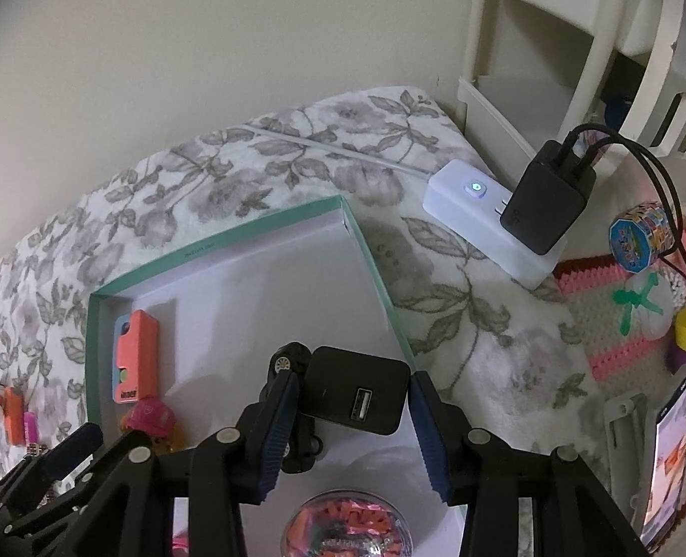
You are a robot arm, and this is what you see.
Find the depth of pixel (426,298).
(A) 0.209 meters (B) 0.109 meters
A
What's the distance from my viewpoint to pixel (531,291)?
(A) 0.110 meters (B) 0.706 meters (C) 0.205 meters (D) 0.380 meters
C
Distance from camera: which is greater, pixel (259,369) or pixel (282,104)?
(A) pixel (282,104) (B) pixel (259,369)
A
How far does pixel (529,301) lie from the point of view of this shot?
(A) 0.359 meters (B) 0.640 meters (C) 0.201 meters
C
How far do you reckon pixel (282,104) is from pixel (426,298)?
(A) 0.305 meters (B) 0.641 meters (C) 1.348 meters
A
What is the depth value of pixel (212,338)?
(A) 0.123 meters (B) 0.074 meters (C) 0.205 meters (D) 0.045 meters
C
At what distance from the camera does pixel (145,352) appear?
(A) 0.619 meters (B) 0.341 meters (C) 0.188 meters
C
